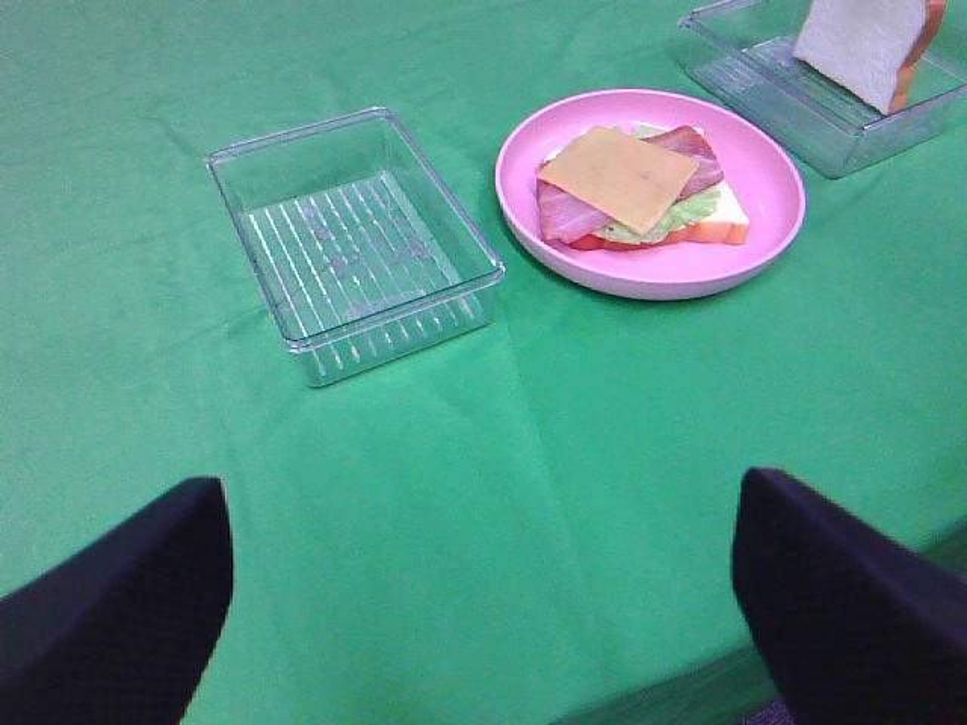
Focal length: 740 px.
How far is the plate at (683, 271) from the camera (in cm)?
50.1
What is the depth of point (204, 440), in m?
0.416
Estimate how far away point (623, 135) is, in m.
0.551
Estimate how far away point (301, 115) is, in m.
0.617
